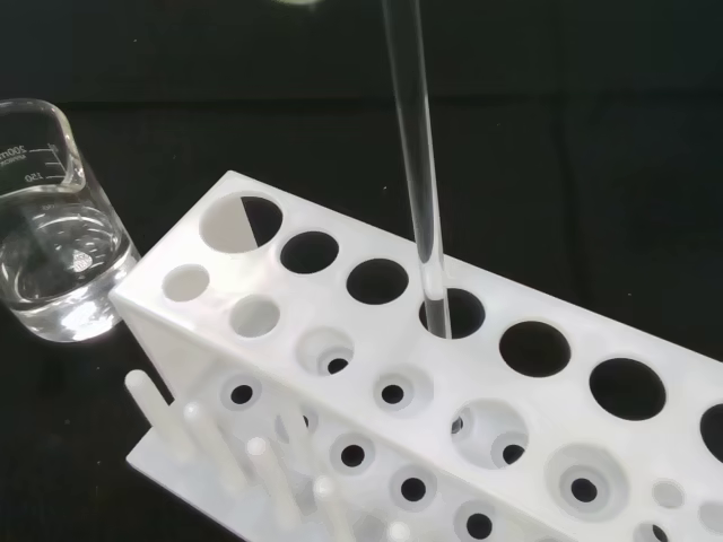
- additional distance point (138, 197) beyond point (205, 491): 0.11 m
- depth gap point (486, 158) vs point (393, 387): 0.17 m
- closer to viewer point (67, 244) vs point (673, 227): point (67, 244)
- measured depth of point (360, 200): 0.38 m
